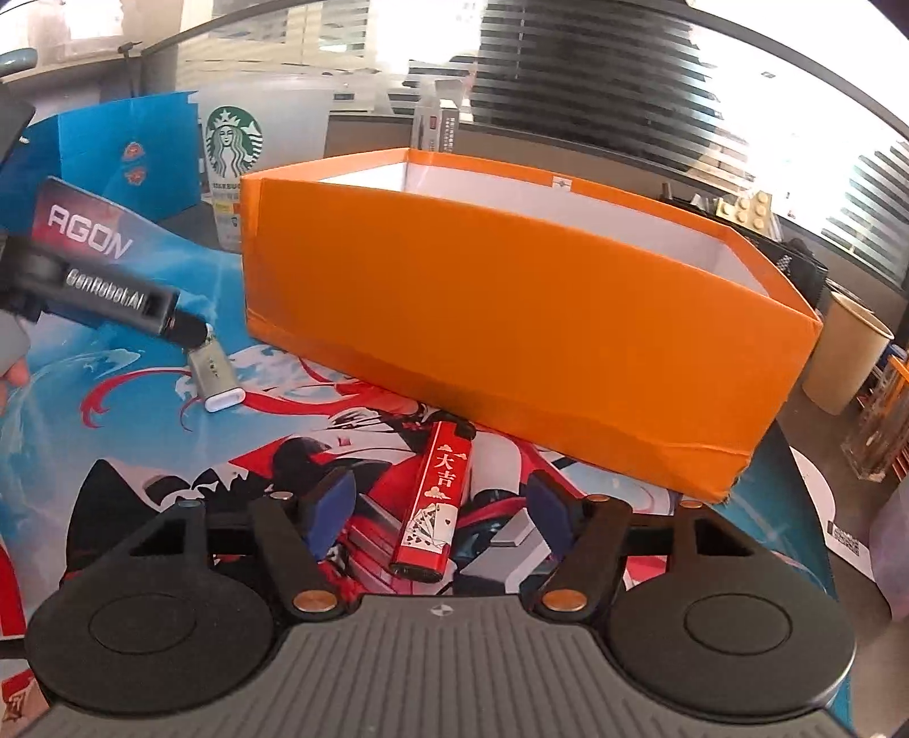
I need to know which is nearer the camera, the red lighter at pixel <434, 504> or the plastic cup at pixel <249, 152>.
The nearer one is the red lighter.
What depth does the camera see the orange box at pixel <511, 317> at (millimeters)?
166 millimeters.
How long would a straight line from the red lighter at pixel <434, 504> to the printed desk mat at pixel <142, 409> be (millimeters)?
About 164 millimeters apart.
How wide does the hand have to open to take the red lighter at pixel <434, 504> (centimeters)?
About 1.7 centimeters across.
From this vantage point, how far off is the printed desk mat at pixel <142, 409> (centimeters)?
Around 18.7 centimeters.
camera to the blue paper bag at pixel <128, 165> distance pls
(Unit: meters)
Approximately 0.394 meters.
